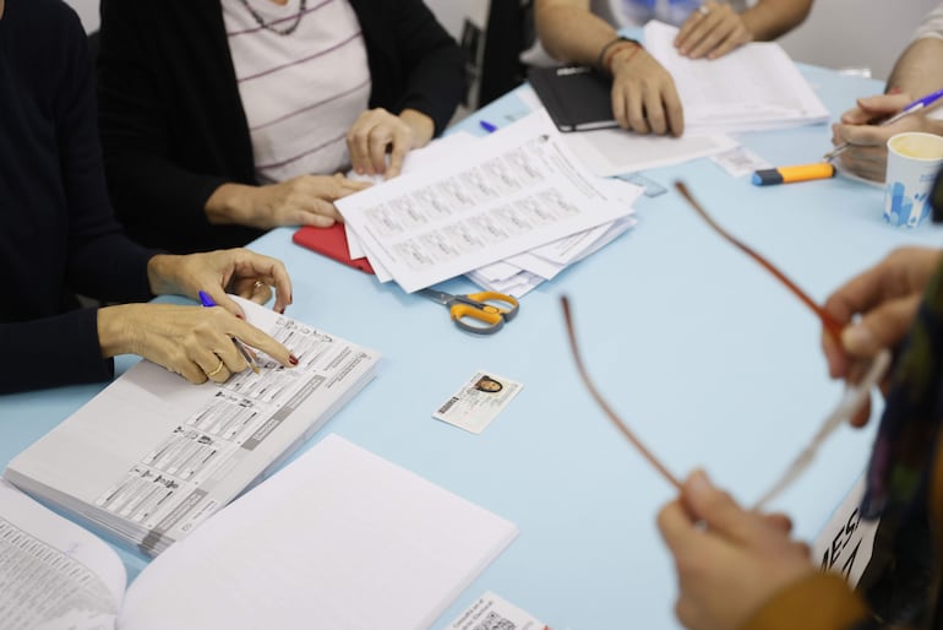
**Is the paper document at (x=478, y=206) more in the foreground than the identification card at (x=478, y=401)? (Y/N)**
N

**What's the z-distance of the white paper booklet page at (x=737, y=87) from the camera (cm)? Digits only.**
170.5

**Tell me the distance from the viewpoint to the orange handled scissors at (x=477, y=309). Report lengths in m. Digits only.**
1.330

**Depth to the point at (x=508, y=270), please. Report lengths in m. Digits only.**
1.381

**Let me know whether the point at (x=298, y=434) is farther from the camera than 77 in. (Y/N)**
N

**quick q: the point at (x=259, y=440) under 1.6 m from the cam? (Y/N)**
Y

